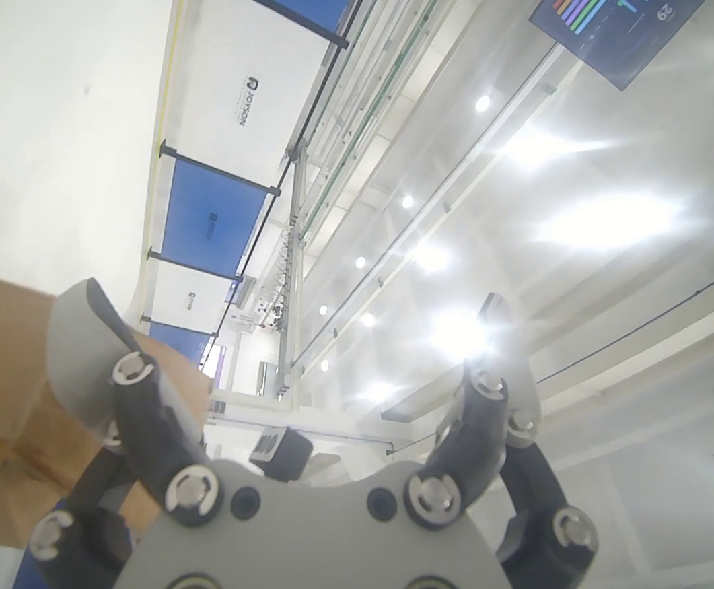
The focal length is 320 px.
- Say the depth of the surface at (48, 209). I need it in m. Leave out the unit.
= 0.20
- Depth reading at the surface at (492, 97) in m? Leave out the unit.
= 4.19
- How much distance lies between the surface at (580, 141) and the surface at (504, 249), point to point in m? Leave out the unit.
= 1.50
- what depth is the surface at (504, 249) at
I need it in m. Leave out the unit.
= 4.59
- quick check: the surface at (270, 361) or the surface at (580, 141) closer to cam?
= surface at (580, 141)
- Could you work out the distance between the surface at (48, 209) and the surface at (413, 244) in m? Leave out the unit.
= 5.14
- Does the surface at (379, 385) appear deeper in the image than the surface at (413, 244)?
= Yes
